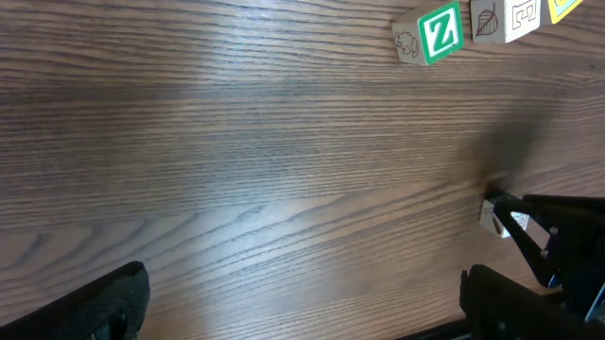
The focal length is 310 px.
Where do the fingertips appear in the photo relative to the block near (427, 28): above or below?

Below

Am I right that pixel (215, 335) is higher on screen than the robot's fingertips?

No

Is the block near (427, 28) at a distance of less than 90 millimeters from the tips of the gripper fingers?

No

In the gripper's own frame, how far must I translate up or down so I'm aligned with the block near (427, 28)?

Up by 68 millimeters

